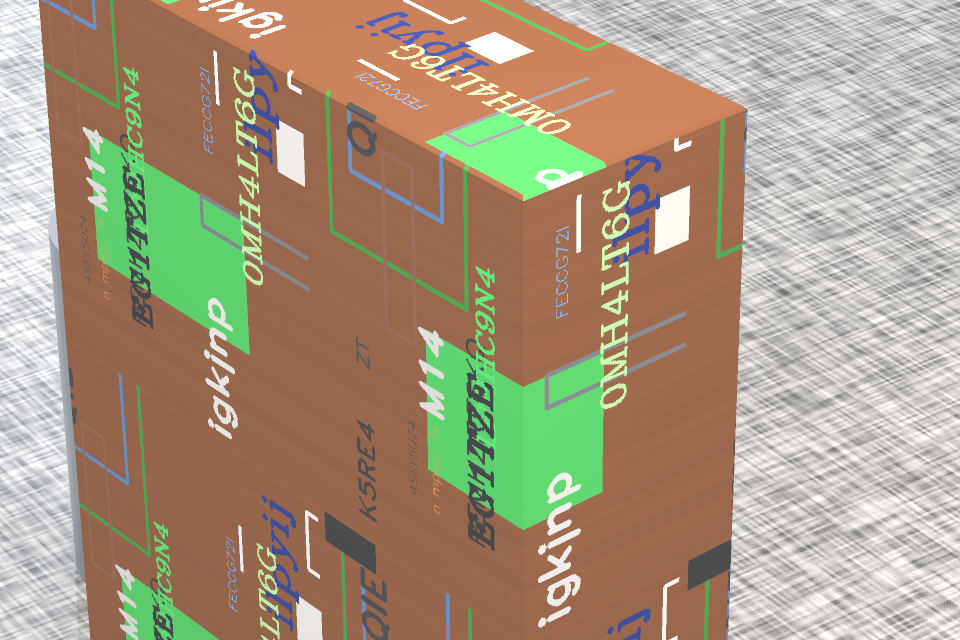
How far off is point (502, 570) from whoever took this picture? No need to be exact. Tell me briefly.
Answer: The camera is separated from point (502, 570) by 67cm.
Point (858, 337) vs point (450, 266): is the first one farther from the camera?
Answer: Yes.
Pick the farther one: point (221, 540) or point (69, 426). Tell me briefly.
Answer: Out of point (221, 540) and point (69, 426), the one further from the camera is point (69, 426).
